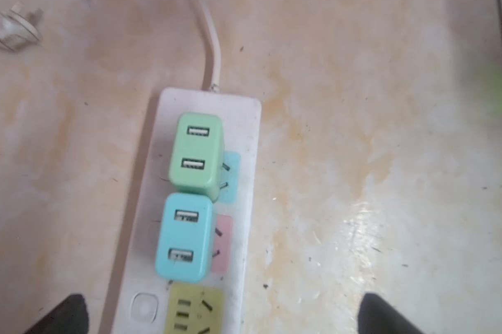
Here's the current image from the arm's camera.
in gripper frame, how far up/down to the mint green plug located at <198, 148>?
Up by 2.1 cm.
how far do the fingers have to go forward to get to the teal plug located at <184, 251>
4.2 cm.
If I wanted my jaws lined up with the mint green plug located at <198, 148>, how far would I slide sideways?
Left by 1.2 cm.
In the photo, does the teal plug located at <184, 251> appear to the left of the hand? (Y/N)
Y.
